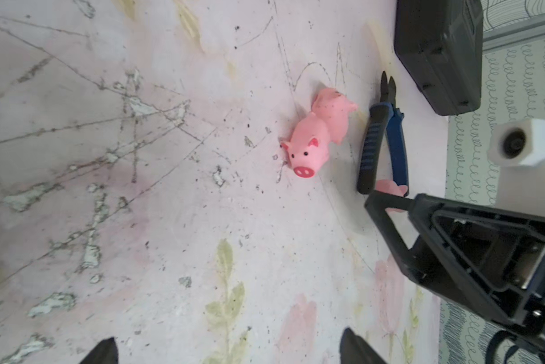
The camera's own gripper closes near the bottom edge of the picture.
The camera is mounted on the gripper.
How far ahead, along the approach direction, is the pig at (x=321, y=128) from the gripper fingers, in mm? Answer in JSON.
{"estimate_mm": 165}
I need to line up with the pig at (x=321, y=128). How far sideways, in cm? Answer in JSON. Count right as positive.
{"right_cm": 7.1}
